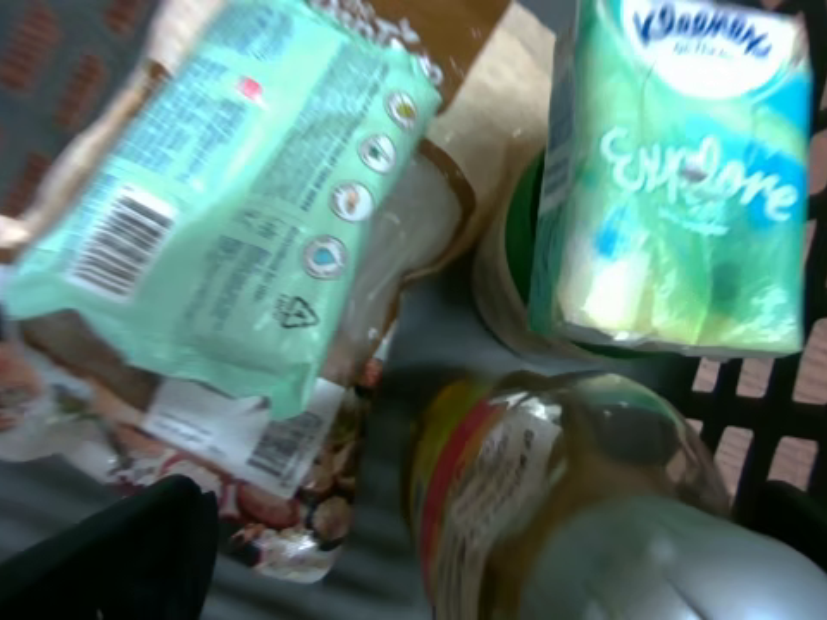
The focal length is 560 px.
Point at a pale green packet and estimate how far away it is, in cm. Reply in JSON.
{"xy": [198, 257], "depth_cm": 14.8}
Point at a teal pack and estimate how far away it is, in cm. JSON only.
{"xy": [674, 205], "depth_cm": 11.0}
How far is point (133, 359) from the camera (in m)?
0.148
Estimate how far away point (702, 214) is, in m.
0.111
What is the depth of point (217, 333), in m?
0.146
